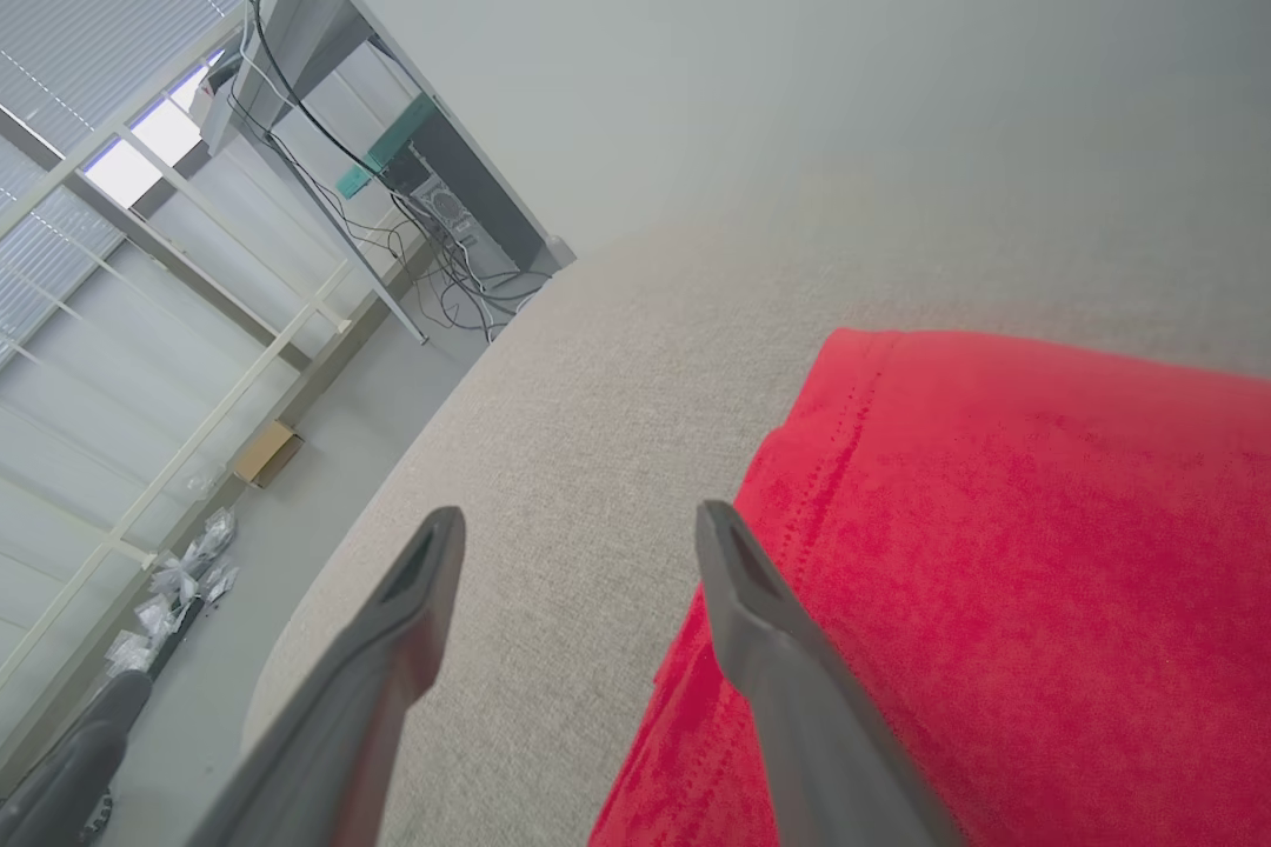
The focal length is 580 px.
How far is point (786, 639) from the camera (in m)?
0.078
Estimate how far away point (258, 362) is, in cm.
184.8
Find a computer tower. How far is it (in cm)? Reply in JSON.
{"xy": [457, 222], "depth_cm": 137.0}
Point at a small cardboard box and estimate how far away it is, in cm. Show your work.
Location: (267, 452)
Opposite edges: (246, 481), (290, 428)
Size in pixels = sqrt((290 - 246)^2 + (481 - 428)^2) = 69 px
Actual size: about 20.1 cm
Depth = focal length * actual size / size in pixels = 580 * 20.1 / 69 = 169.0 cm
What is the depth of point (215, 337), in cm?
180.7
